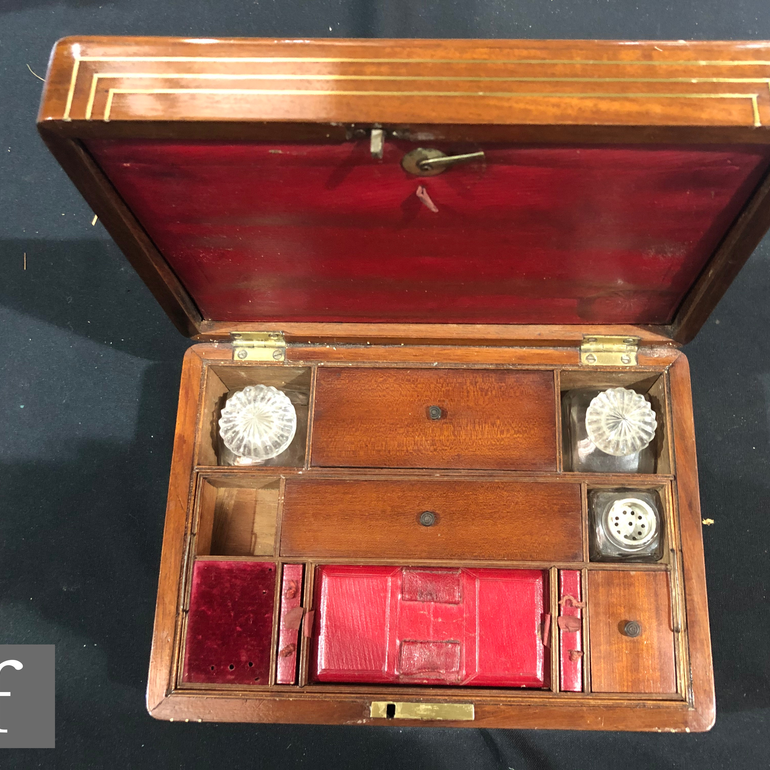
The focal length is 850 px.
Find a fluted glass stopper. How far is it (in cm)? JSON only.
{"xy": [258, 422], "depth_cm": 45.1}
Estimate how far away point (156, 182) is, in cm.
36.1
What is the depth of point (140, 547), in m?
0.539
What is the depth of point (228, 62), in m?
0.326
